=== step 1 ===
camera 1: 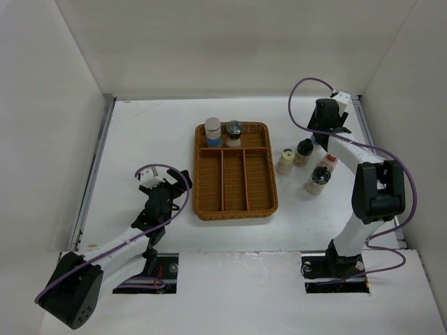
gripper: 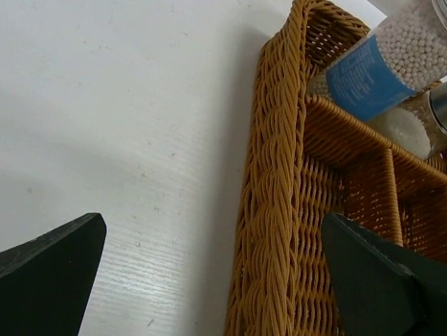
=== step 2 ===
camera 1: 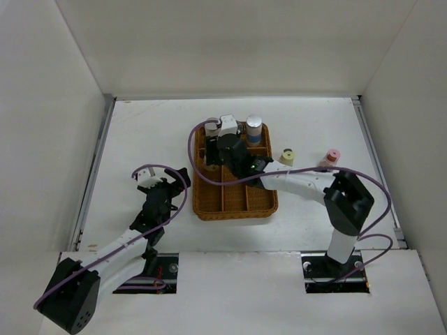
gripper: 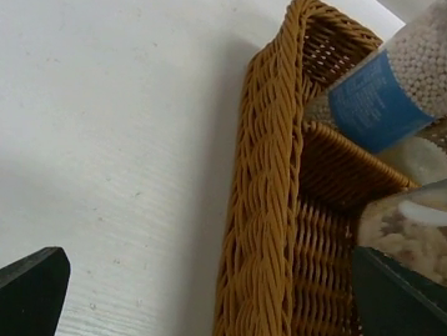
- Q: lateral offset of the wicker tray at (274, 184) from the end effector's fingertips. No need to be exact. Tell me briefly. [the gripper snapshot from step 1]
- Should be 36 mm to the right.
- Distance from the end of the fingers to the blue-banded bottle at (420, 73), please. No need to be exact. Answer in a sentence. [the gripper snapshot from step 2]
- The gap is 192 mm.
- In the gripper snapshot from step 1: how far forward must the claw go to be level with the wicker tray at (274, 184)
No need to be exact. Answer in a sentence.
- It's 65 mm.
